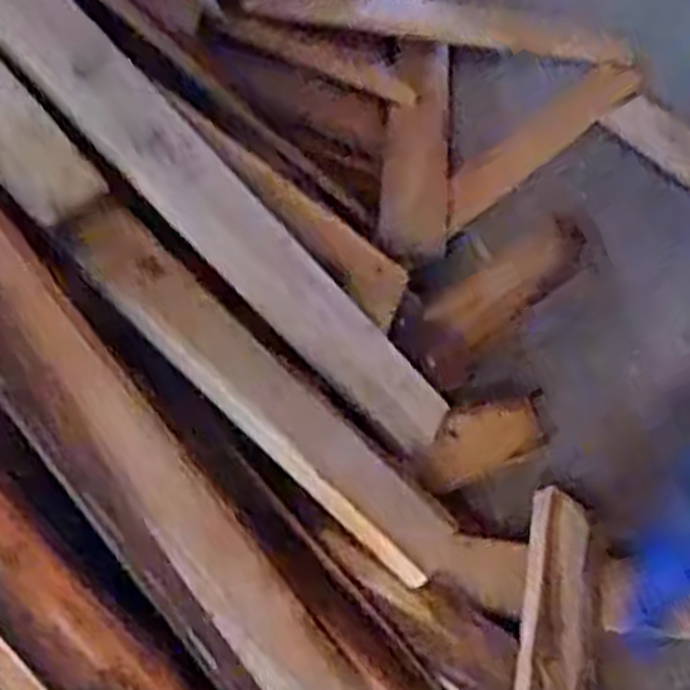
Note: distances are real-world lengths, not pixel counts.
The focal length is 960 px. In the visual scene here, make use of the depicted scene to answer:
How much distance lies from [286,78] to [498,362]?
1.162ft

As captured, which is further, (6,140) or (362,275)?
(362,275)

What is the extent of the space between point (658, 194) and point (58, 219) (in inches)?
24.43

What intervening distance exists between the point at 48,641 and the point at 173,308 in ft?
0.759

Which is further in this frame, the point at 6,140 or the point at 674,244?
the point at 674,244

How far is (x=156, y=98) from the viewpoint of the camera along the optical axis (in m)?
0.621

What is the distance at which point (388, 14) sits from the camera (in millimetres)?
1000

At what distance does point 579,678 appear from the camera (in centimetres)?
55.0

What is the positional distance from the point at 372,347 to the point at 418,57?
430mm

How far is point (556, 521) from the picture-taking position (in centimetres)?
63.3

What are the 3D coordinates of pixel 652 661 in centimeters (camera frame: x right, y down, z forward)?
(19.6, 20.3, 61.8)

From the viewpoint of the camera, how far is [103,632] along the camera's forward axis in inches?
17.25

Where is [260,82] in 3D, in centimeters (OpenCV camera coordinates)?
(-7.9, -24.0, 89.2)

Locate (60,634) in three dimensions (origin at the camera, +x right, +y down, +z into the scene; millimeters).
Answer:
(-132, 134, 431)

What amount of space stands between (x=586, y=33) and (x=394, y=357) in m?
0.566

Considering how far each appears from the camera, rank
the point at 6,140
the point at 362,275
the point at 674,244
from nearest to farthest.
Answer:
1. the point at 6,140
2. the point at 362,275
3. the point at 674,244

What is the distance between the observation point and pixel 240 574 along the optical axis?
494mm

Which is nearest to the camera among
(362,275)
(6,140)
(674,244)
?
(6,140)

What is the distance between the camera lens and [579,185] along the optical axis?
0.959m

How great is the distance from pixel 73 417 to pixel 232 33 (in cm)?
49.2

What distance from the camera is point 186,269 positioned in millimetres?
611

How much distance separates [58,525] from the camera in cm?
44.9
